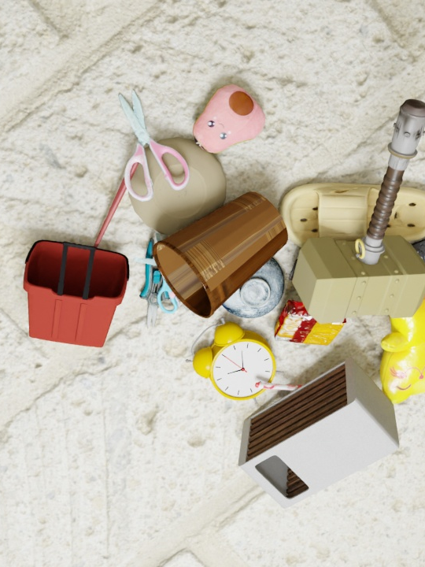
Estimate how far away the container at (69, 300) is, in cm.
104.3
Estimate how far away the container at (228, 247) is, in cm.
107.2
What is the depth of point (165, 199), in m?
1.066
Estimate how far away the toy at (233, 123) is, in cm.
107.5
